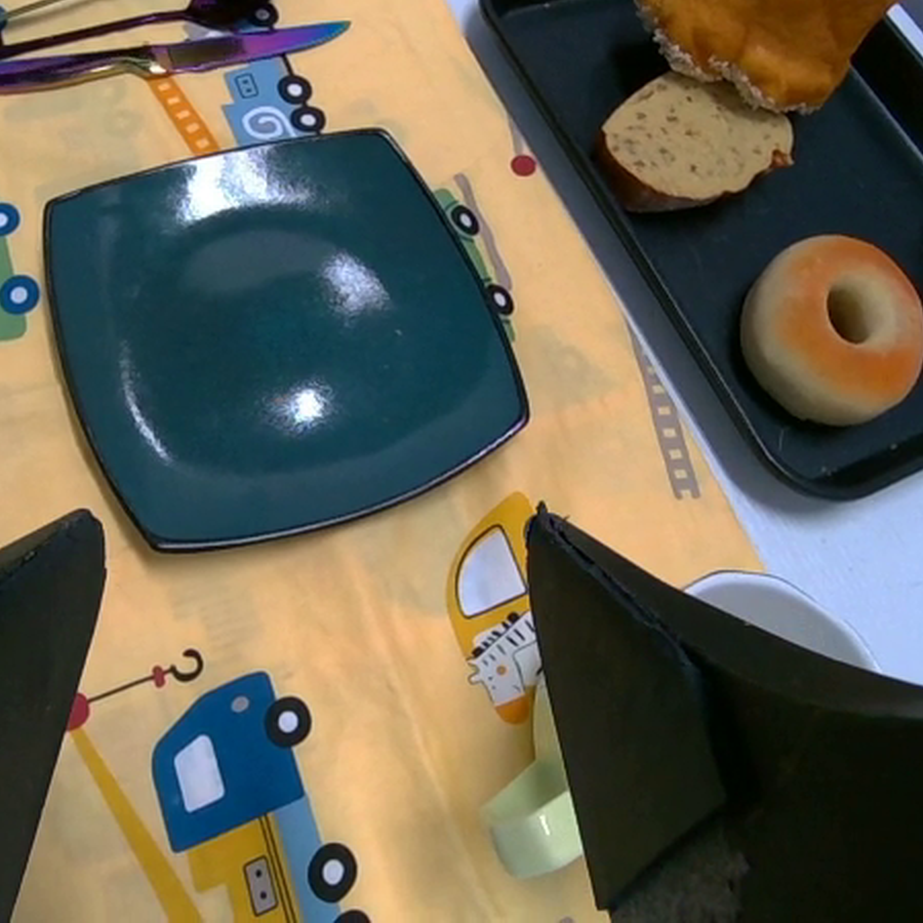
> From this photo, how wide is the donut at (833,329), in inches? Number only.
3.3
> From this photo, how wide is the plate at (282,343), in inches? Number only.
7.3
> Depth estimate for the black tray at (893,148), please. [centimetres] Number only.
46.2
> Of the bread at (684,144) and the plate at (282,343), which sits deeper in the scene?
bread
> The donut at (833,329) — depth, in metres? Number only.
0.382
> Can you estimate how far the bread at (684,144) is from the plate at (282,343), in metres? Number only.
0.240
